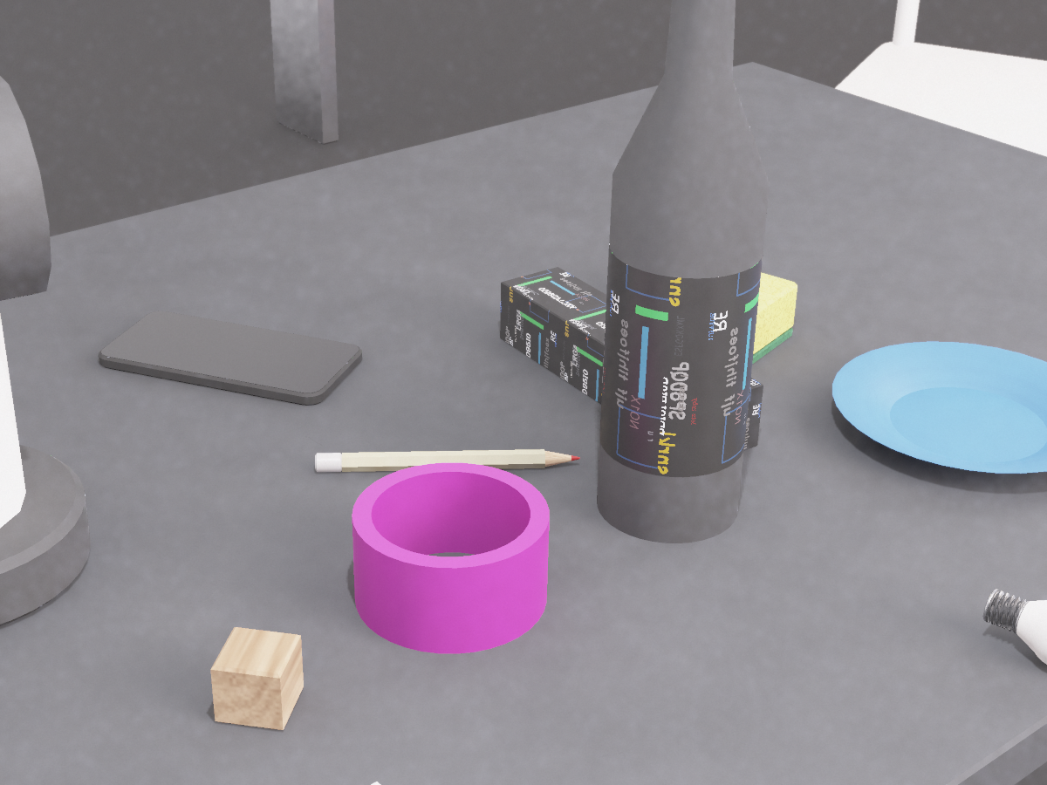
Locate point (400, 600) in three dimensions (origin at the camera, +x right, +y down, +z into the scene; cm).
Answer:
(-5.6, 9.6, 75.2)

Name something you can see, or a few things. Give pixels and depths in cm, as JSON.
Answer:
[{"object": "block", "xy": [257, 678], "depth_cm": 69.7}]

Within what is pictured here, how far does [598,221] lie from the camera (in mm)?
1235

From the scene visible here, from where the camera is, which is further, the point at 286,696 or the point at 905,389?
the point at 905,389

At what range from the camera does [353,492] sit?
88.5 centimetres

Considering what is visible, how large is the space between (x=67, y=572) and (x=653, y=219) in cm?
33.0

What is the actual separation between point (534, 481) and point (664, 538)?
0.090 meters

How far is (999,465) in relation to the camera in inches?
35.48

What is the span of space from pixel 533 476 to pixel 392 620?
16.8 cm

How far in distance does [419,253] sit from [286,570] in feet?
1.336

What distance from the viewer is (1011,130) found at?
1922 mm

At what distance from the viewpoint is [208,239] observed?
119.0 centimetres

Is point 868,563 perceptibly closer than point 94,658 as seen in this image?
No

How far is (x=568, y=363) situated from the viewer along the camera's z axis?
0.995 m

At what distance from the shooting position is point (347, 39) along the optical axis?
3838 mm

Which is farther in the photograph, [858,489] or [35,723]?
[858,489]

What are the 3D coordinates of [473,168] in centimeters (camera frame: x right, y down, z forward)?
(-4.1, -18.2, 133.2)

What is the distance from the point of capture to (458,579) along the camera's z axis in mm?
741
